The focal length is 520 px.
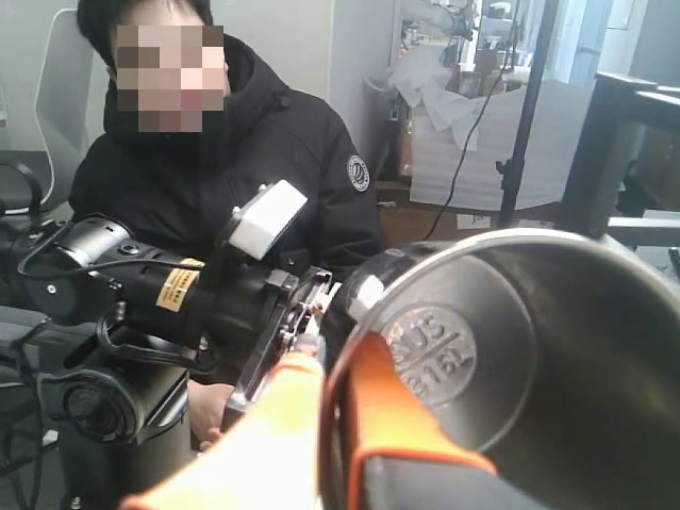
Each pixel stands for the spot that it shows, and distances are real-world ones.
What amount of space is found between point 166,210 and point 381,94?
157.5 centimetres

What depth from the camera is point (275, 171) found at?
890mm

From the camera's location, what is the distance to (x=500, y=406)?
160mm

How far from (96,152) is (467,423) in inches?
37.00

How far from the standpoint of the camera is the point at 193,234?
0.906 metres

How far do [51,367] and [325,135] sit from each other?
0.654 meters

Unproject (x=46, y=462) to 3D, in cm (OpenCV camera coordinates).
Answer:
(-25.0, 17.7, 45.8)

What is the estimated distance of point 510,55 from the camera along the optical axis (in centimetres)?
312.2

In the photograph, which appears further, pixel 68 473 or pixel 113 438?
pixel 68 473

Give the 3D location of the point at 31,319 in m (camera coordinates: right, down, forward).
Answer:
(-0.242, 0.051, 0.417)

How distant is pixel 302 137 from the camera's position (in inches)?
36.04

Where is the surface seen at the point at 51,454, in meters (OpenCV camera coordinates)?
(-0.246, 0.169, 0.458)

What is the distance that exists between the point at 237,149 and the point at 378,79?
1343 mm

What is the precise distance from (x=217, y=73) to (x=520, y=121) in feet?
3.081

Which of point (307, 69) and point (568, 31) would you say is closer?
point (307, 69)

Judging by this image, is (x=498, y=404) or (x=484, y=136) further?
(x=484, y=136)

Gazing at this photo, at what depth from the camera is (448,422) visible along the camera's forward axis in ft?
0.527

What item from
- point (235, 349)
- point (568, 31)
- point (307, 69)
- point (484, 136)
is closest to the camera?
point (235, 349)

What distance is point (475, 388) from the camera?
16.1 centimetres

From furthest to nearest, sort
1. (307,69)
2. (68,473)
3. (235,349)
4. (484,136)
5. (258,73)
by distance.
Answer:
(484,136), (307,69), (258,73), (68,473), (235,349)

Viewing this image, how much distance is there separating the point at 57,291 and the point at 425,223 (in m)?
1.643

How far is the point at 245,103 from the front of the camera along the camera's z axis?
0.874 m

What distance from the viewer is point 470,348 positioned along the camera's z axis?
159 mm
